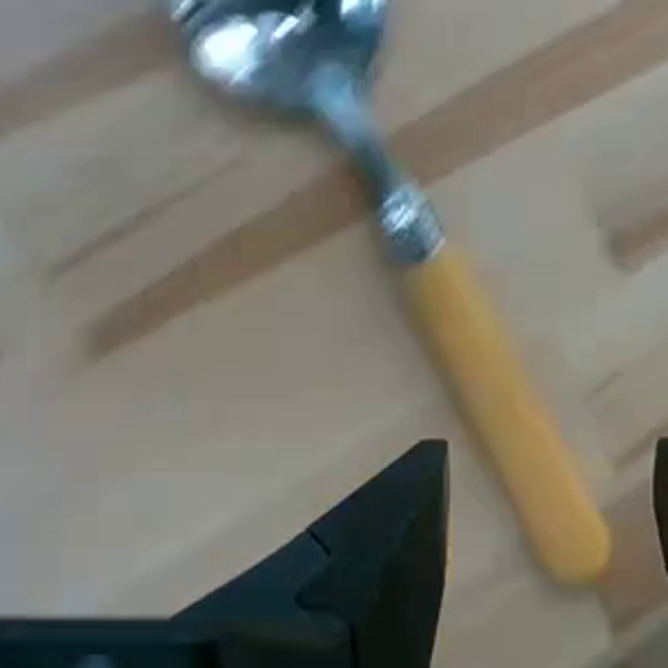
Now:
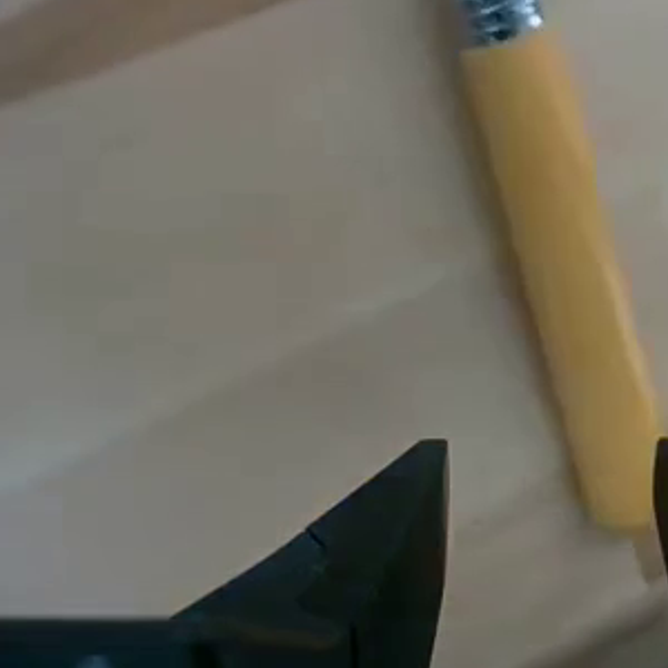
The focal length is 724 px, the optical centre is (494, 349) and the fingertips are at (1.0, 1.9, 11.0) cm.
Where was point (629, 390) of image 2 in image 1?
[559, 479]
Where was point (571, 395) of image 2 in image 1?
[516, 482]
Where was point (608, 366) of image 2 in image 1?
[539, 461]
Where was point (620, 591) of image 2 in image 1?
[590, 641]
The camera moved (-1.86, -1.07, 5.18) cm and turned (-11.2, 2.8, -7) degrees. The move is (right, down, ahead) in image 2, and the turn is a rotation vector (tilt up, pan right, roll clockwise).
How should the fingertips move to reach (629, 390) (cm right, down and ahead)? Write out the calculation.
Same point in image 1: (559, 479)
Lens distortion: small
Without the rotation = (559, 479) rotated by (11.2, -2.8, 7) degrees = (515, 341)
Parallax in x = 515 − 629 = -114 px
Pixels from centre = 515 − 494 = 21 px
Depth = (focal length × move right − pixels from centre × move ahead) / parallax = (724 × (-1.86) − 21 × 5.18) / (-114) = (-1346.64 − 108.78) / (-114) = -1455.42 / (-114) = 12.8 cm
Right of the camera = (x − centre x) × depth / focal length = (629 − 494) × 12.8 / 724 = 2.4 cm
Down from the camera = (y − centre y) × depth / focal length = (390 − 349) × 12.8 / 724 = 0.7 cm
Offset = (right, down, depth) − fingertips = (2.4, 0.7, 12.8) − (1.0, 1.9, 11.0) = (1.4, -1.2, 1.8) cm
If I closed now, would that point be between the fingertips? no
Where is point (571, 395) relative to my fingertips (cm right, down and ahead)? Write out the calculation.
Same point in image 1: (516, 482)
Lens distortion: small
Without the rotation = (516, 482) rotated by (11.2, -2.8, 7) degrees = (473, 339)
Parallax in x = 473 − 571 = -98 px
Pixels from centre = 473 − 494 = -21 px
Depth = (focal length × move right − pixels from centre × move ahead) / parallax = (724 × (-1.86) − (-21) × 5.18) / (-98) = (-1346.64 − (-108.78)) / (-98) = -1237.86 / (-98) = 12.6 cm
Right of the camera = (x − centre x) × depth / focal length = (571 − 494) × 12.6 / 724 = 1.3 cm
Down from the camera = (y − centre y) × depth / focal length = (395 − 349) × 12.6 / 724 = 0.8 cm
Offset = (right, down, depth) − fingertips = (1.3, 0.8, 12.6) − (1.0, 1.9, 11.0) = (0.3, -1.1, 1.6) cm
If I closed now, would that point be between the fingertips? no
